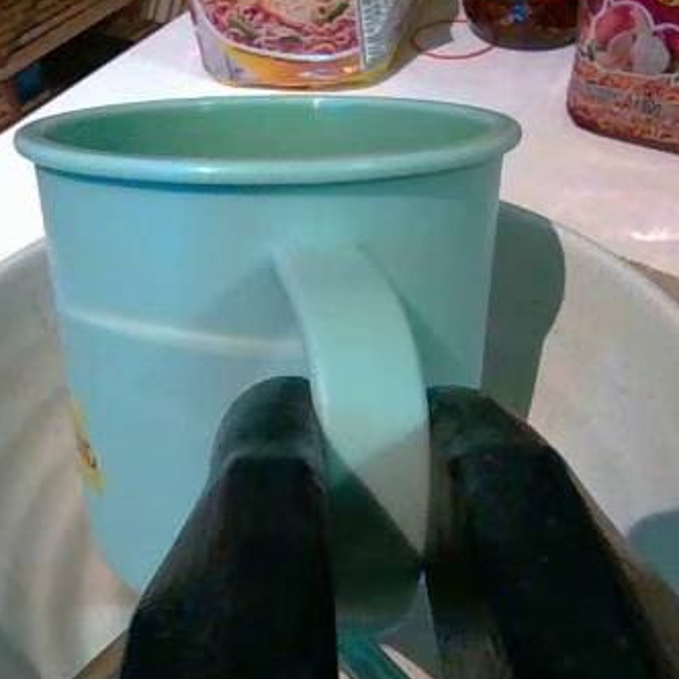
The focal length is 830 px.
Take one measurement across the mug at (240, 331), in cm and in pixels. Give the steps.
Actual size ≈ 7.3 cm
Opposite edges: (63, 355), (487, 299)
Apparent size = √((487 - 63)² + (355 - 299)²) = 428 px
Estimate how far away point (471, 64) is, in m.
0.368
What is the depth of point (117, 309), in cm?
12.8
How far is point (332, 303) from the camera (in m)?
0.097
